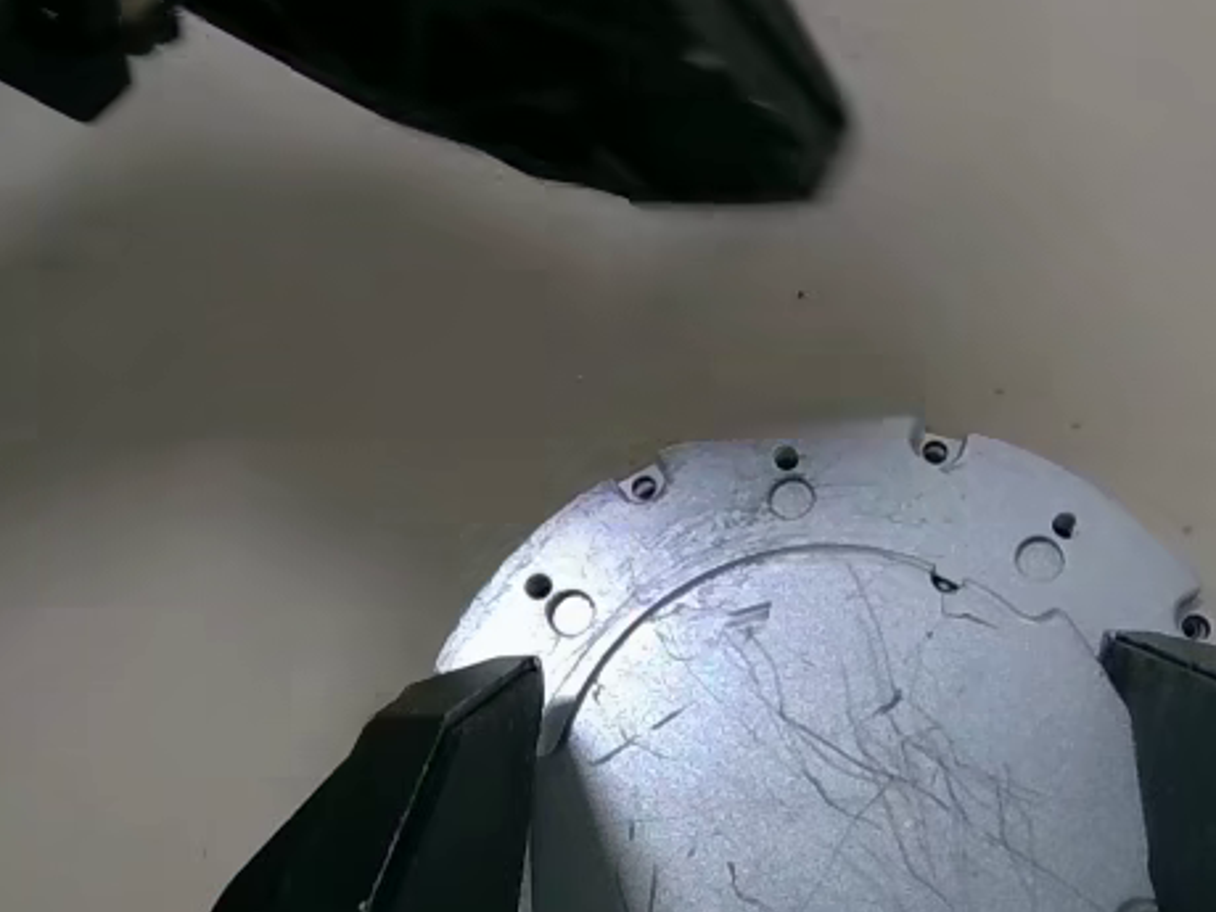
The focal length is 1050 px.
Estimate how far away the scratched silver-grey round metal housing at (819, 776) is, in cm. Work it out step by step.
True size ≈ 5.6 cm
Endpoints: (543, 735), (1139, 825)
Size in the image = √((1139 - 543)² + (825 - 735)²) = 603 px
Distance = focal length · true size / size in the image = 1050 · 5.6 / 603 = 9.8 cm
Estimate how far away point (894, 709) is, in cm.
9.9
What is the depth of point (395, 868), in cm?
6.5
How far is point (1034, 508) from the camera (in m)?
0.105
